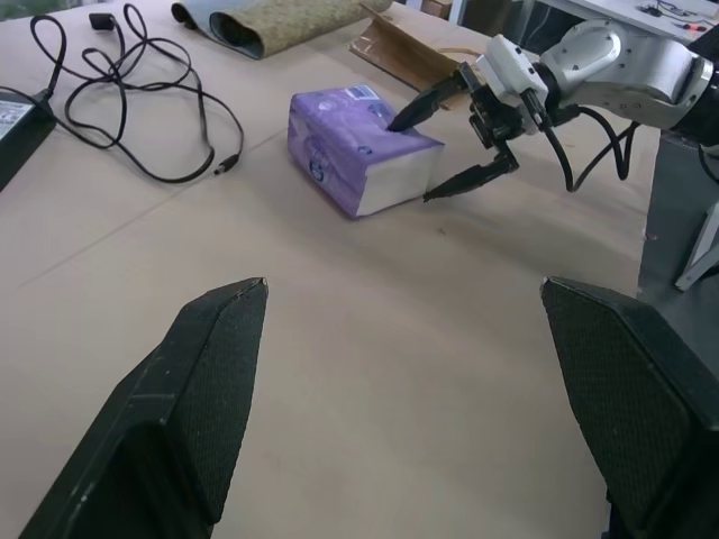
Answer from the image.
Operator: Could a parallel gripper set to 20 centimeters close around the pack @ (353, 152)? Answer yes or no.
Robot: Yes
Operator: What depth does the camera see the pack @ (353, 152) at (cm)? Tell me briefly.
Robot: Roughly 35.6 centimeters from the viewpoint.
